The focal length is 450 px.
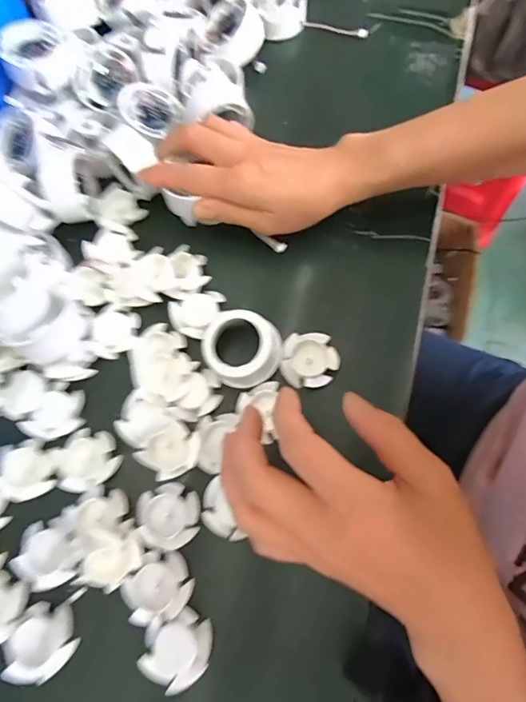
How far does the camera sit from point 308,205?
319mm

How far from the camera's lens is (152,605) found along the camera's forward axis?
27.8cm

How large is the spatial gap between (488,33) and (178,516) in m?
0.83

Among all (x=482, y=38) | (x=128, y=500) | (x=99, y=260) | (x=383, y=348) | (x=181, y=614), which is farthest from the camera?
(x=482, y=38)

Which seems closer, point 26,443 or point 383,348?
point 26,443

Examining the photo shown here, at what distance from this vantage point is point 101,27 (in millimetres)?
426

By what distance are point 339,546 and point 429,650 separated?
69 mm

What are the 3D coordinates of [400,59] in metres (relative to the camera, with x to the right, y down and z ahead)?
(0.128, -0.270, 0.414)

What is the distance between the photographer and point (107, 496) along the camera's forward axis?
308 millimetres

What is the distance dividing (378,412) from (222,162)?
0.21m

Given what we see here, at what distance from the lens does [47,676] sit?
271 millimetres

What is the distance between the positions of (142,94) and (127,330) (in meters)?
0.20

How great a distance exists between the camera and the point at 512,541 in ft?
0.80

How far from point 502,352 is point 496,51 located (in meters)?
0.64

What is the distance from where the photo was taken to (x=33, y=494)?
306 mm

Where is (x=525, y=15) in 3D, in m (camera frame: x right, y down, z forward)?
(0.388, -0.495, 0.659)

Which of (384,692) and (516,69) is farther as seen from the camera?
(516,69)

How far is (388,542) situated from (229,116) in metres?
0.33

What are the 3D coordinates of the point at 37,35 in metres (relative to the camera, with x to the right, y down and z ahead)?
(-0.191, -0.267, 0.378)

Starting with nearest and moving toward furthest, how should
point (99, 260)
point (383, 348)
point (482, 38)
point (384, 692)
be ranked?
point (384, 692)
point (99, 260)
point (383, 348)
point (482, 38)

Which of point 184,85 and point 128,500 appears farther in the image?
point 184,85

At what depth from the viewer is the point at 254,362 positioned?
305mm

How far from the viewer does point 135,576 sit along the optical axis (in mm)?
283
